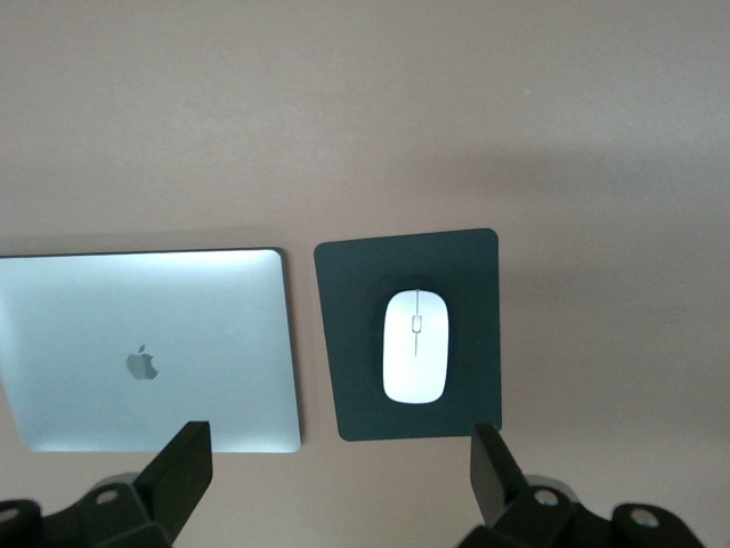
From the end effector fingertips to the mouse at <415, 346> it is 23.4 cm.
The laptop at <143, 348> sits 33.5 cm from the gripper's fingertips.
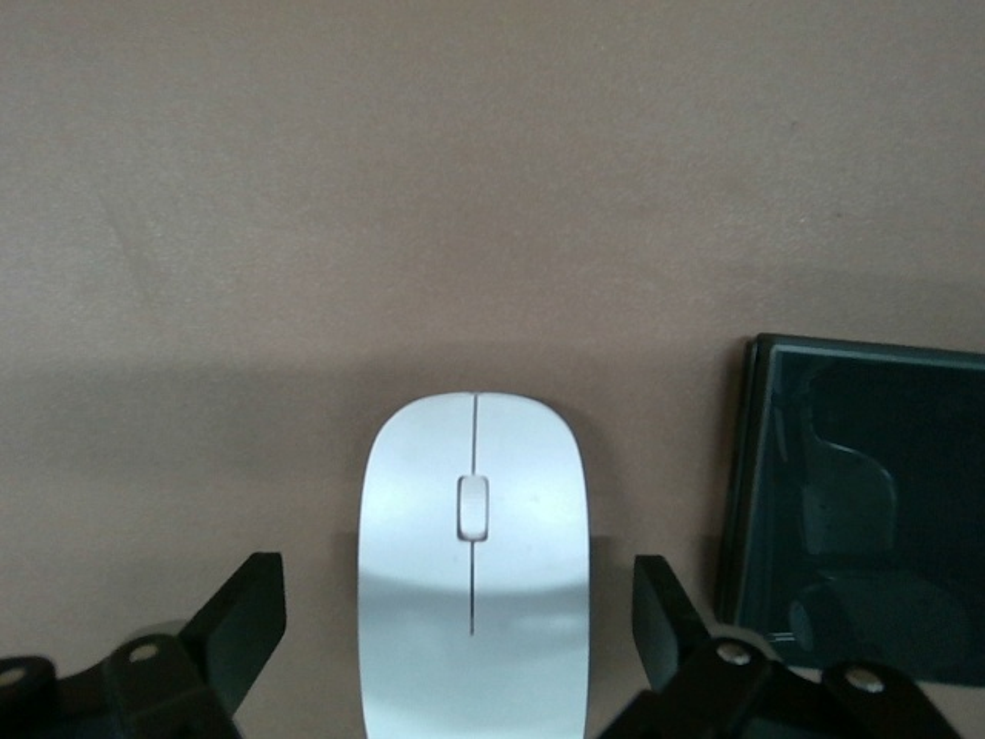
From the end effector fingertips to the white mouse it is 3.2 cm.
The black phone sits 10.6 cm from the gripper's fingertips.
